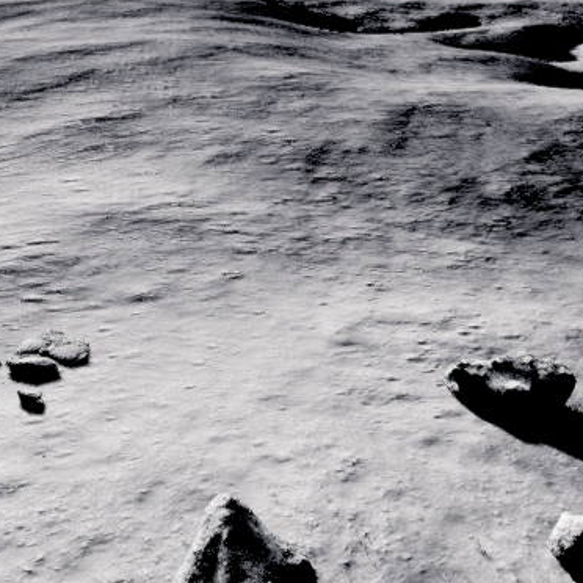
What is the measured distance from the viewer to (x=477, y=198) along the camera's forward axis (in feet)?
120

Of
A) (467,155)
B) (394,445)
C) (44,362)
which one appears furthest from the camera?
(467,155)

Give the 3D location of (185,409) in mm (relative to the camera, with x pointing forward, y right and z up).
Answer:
(13060, -2796, -3058)

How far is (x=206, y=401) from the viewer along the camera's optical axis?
13.5 metres

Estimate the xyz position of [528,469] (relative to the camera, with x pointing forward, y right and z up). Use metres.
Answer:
(12.91, 5.73, -4.30)

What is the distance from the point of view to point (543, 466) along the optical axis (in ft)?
43.1

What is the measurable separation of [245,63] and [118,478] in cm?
7266

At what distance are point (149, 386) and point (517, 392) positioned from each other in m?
10.4

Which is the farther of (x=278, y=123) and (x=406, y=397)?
(x=278, y=123)

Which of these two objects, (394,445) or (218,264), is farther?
(218,264)

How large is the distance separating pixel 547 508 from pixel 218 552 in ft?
28.0

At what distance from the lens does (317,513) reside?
34.0 feet

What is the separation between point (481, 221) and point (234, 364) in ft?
78.4

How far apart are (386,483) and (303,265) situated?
13.8 m

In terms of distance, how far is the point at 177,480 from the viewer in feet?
34.7

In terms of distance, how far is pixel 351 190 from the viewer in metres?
35.9

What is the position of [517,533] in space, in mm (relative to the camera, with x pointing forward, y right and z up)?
(10759, 4534, -4868)

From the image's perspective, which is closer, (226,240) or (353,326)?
(353,326)

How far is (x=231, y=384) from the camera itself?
1454cm

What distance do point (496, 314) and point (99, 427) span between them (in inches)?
683

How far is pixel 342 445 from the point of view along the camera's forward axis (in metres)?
12.6

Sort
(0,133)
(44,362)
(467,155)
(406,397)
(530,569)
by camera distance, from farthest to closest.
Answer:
(0,133) > (467,155) > (406,397) > (44,362) > (530,569)

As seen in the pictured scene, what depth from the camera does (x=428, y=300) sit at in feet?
74.9
